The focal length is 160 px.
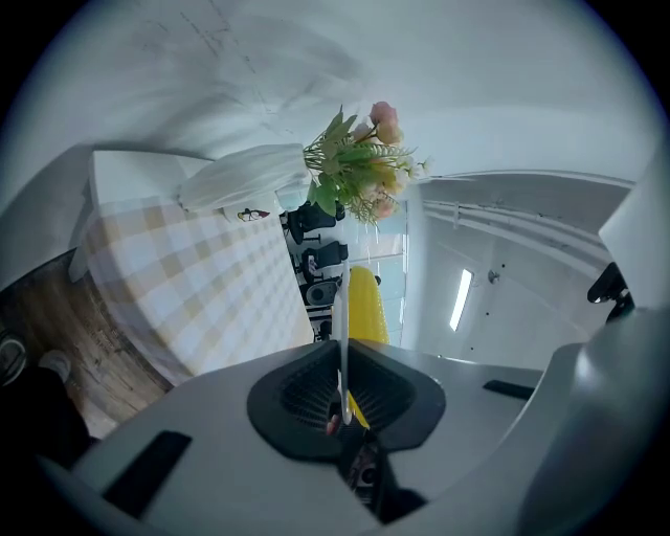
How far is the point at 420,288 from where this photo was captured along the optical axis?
2950 millimetres

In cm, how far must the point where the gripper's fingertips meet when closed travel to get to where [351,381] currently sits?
3.3

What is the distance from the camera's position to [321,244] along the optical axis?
257.6cm

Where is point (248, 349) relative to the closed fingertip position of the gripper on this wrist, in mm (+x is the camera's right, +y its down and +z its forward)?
(-203, 139, 190)

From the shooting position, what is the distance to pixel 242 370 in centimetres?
6.4

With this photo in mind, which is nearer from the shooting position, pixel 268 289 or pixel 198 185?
pixel 198 185

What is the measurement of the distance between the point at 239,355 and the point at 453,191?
262.8cm

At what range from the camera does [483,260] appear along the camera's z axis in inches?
62.55

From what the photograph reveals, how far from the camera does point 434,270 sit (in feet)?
8.554

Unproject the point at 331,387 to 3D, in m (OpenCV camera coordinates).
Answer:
(-0.003, 0.085, 0.091)

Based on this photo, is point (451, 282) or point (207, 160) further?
point (451, 282)

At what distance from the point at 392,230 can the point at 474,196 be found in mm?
1370

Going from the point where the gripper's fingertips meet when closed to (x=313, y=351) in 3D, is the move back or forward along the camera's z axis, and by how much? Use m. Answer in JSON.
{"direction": "back", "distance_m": 0.022}

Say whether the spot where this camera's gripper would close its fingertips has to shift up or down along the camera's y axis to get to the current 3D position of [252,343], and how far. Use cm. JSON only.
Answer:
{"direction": "down", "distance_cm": 13.3}

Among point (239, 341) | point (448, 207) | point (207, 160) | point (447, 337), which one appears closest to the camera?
point (207, 160)

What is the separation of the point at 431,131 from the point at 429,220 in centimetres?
250.7

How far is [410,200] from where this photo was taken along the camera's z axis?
95.25 inches

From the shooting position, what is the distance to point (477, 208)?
1.362 metres

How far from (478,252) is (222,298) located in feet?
8.216

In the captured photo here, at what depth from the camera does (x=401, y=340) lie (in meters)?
3.379

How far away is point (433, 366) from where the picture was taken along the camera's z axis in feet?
0.201

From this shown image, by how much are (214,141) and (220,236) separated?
0.663 ft

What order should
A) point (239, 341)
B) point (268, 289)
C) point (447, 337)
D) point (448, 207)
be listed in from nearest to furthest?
point (239, 341)
point (268, 289)
point (448, 207)
point (447, 337)

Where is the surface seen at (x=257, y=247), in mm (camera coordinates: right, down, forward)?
(-234, -45, 437)

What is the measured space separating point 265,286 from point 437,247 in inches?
111.91

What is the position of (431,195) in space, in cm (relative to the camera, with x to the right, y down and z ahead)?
(153.6, -109.0, 220.4)

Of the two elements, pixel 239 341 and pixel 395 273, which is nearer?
pixel 239 341
